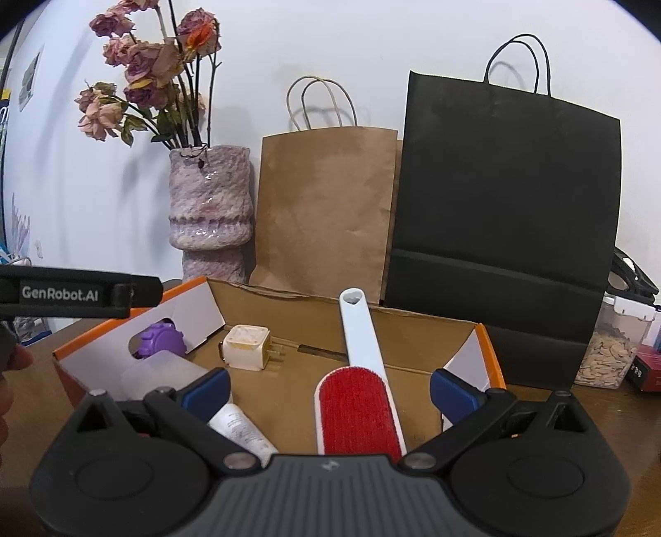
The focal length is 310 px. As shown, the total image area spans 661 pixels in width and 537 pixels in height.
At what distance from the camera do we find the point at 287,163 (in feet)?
1.289

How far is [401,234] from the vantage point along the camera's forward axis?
12.24 inches

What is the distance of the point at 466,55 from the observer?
0.295 meters

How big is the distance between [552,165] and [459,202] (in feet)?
0.376

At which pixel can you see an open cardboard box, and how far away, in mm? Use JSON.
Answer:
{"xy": [489, 351], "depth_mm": 235}

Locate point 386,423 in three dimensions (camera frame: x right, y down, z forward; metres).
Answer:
(0.035, 0.080, 0.185)

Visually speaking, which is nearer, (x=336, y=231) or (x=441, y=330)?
(x=441, y=330)

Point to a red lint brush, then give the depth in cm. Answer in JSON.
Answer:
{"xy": [357, 412], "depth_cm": 19.3}

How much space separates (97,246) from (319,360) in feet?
2.665

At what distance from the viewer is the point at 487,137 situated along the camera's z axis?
0.251m

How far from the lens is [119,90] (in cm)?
50.6

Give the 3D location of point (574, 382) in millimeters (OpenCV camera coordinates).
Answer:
(307, 106, 289)

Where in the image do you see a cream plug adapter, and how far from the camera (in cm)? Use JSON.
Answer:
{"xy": [248, 347], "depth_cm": 29.9}

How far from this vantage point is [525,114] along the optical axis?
0.226m

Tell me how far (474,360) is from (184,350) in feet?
0.936

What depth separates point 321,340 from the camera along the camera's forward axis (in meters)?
0.350

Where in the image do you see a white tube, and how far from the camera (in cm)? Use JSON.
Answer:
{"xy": [242, 429], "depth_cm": 19.4}

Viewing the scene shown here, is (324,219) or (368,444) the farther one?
(324,219)

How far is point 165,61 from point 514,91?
40.0 cm

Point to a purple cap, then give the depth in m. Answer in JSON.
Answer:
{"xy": [159, 338], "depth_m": 0.261}

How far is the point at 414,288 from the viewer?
0.322 m

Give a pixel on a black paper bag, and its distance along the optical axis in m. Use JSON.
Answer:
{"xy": [504, 211], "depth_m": 0.266}

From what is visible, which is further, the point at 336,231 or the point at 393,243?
the point at 336,231
